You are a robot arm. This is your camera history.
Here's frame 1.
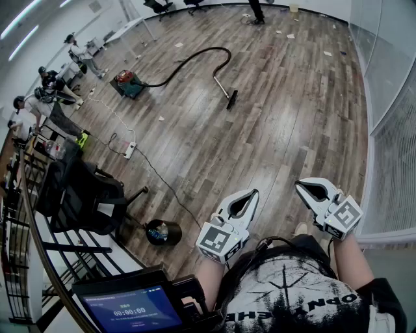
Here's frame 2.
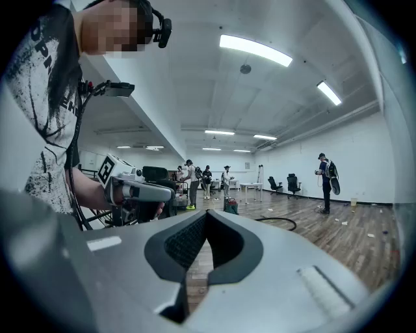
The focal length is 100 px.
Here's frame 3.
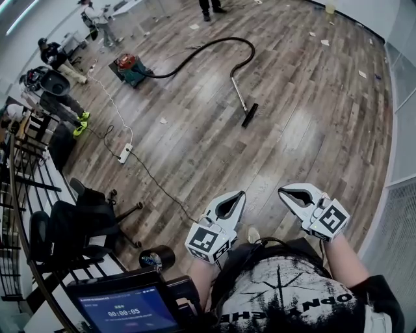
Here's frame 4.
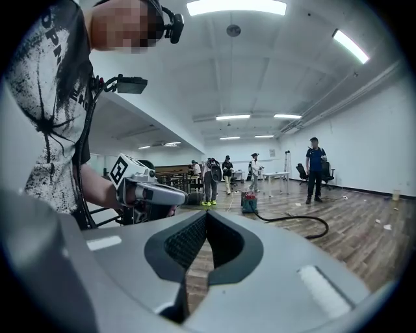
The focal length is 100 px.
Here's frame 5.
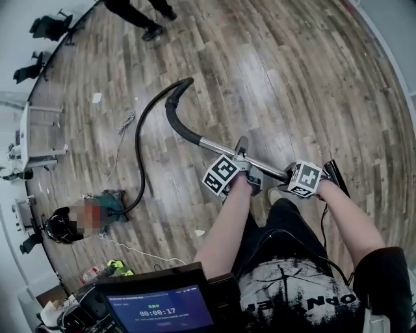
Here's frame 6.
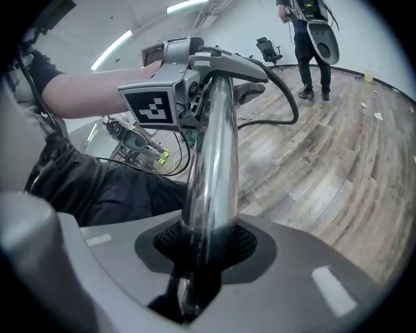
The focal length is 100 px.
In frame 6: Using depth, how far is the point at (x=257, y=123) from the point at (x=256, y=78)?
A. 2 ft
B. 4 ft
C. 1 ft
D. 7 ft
B

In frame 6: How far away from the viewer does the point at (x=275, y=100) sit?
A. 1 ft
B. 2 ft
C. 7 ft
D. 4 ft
D

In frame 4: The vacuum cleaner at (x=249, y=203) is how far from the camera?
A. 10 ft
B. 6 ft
B

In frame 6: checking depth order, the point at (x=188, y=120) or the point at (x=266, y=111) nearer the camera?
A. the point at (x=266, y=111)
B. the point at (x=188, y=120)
B

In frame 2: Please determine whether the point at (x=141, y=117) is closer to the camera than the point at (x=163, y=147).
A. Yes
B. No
A

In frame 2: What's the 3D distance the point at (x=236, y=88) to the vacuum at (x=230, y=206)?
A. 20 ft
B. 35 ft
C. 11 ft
C

